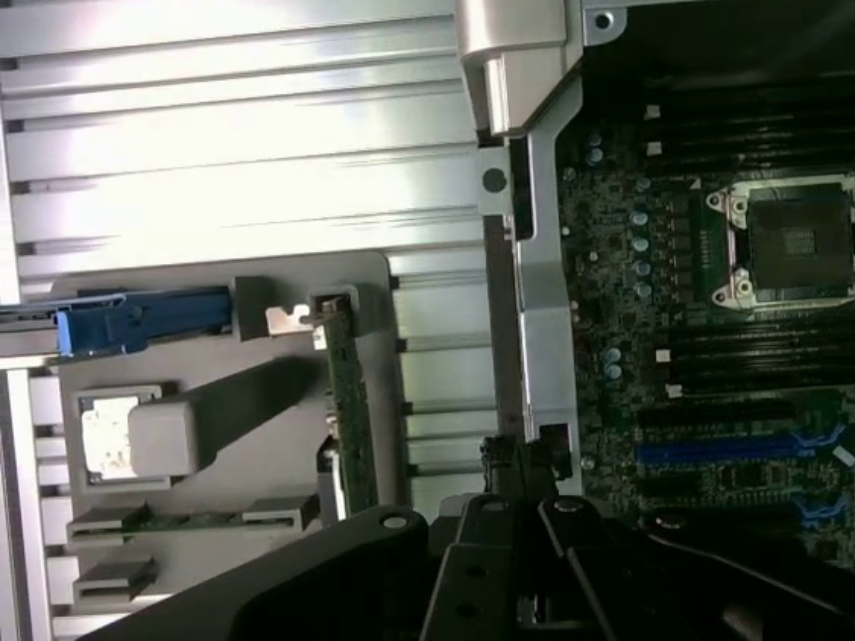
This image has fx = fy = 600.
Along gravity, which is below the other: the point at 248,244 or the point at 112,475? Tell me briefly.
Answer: It's the point at 248,244.
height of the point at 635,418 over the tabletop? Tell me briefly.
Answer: Its height is 16 mm.
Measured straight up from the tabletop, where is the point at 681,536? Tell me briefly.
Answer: Its height is 270 mm.
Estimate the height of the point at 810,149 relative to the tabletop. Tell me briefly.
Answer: Its height is 16 mm.
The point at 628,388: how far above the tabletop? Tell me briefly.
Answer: It's 16 mm up.
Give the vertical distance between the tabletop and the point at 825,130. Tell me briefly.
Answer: Its height is 16 mm.
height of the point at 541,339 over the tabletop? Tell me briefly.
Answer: It's 166 mm up.
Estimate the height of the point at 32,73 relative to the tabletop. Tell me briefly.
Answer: It's 0 mm up.
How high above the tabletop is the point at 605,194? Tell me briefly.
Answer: It's 16 mm up.
